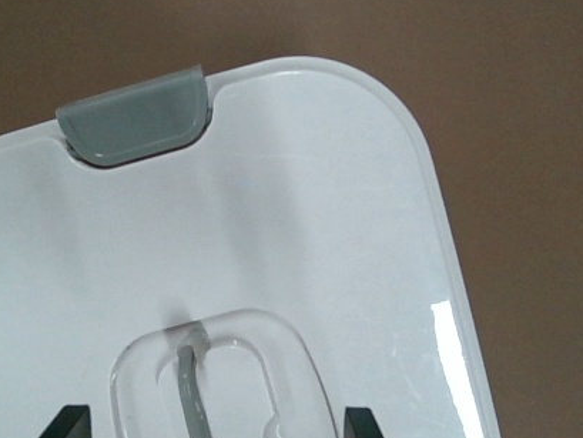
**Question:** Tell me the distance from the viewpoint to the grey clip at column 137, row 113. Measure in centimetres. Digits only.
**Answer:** 22.6

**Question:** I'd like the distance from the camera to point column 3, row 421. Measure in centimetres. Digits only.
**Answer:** 23.5

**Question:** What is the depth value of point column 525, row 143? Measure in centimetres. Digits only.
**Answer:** 40.2

